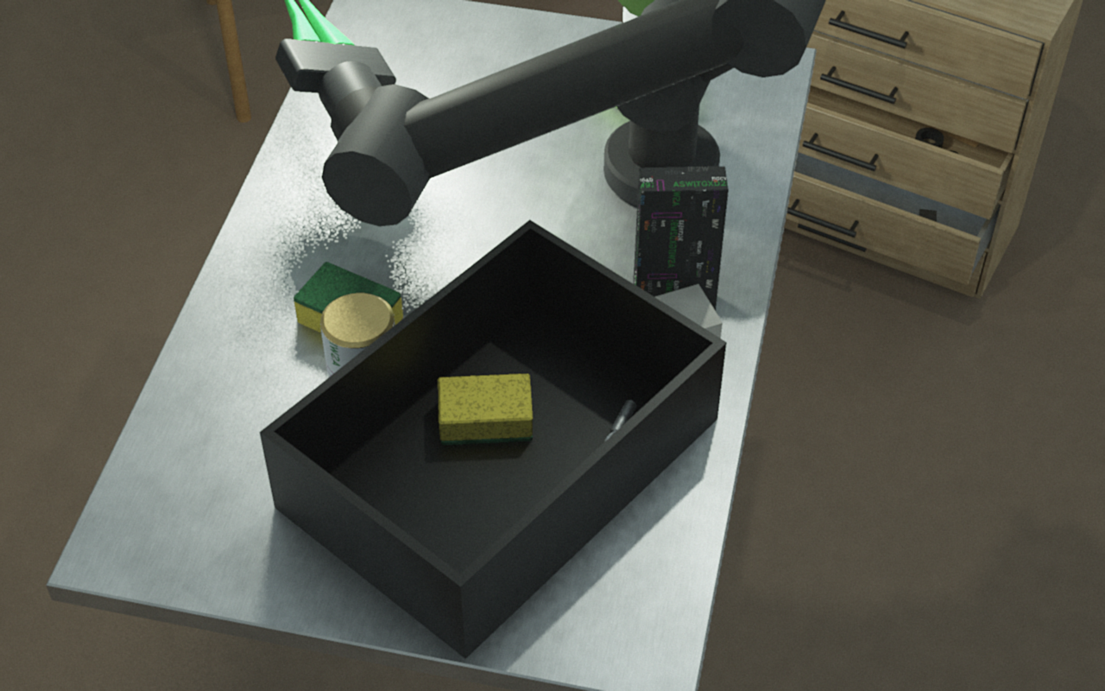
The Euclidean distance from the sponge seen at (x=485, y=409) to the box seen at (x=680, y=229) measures 0.27 meters.
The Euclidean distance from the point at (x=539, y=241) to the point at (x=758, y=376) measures 1.16 meters.
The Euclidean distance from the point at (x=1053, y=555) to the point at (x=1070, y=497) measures 0.12 meters.
